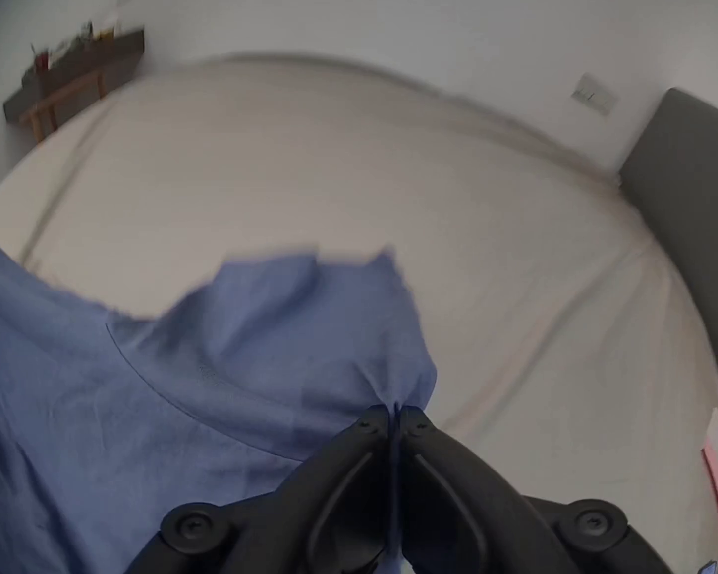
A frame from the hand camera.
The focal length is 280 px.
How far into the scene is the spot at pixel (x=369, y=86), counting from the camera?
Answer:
~71.1 cm
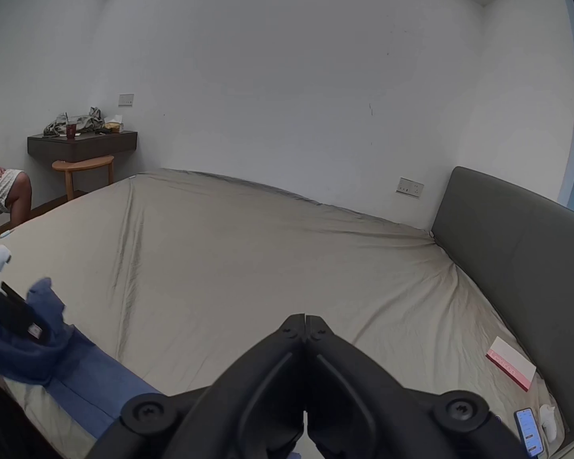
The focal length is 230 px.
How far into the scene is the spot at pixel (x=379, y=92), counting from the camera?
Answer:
~111.7 cm
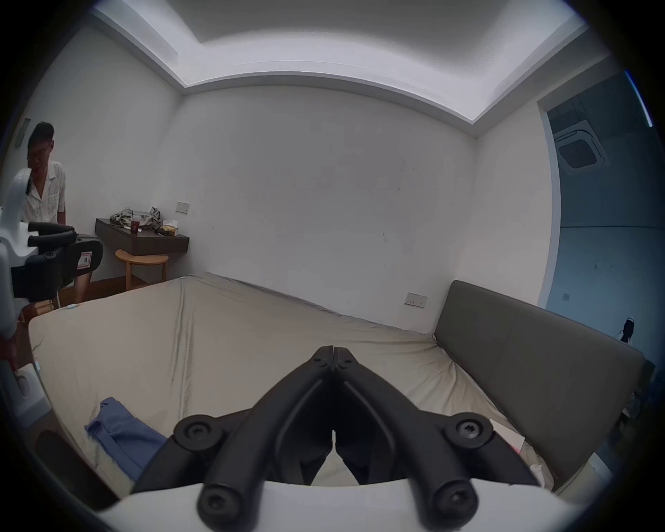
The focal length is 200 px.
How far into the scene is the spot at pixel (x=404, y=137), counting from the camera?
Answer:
~133.2 cm
